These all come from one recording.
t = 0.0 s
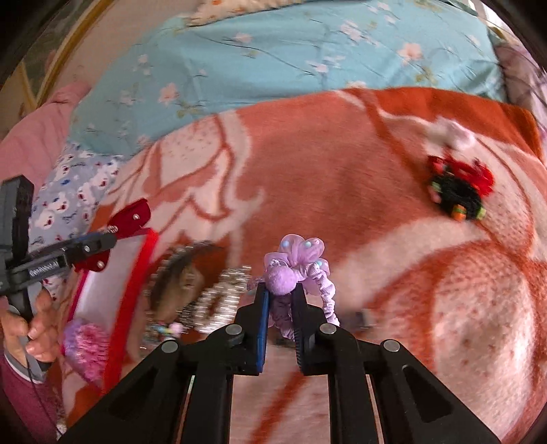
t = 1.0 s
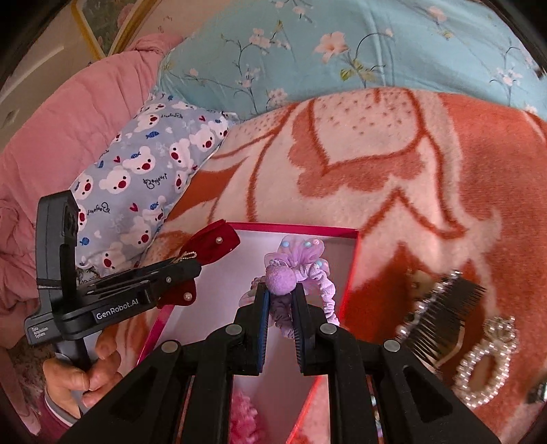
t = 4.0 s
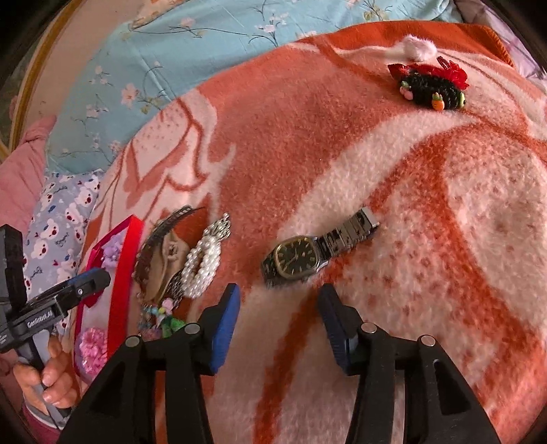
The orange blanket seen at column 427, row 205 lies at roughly 4.2 inches from the camera.
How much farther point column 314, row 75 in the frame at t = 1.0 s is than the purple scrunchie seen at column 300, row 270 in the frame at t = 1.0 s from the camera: 7.9 inches.
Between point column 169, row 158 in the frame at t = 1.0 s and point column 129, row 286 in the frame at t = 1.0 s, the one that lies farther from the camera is point column 169, row 158 in the frame at t = 1.0 s.
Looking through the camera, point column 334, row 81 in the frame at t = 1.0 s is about 12.6 inches away.
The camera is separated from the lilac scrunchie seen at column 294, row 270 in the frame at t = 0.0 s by 4.9 inches.
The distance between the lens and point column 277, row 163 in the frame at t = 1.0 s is 14.0 inches.
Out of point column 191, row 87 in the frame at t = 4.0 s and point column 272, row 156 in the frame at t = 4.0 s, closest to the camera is point column 272, row 156 in the frame at t = 4.0 s.
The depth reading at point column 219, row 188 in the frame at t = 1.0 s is 16.1 inches.
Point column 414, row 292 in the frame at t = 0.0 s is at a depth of 5.7 inches.
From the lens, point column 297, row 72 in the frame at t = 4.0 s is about 10.9 inches away.
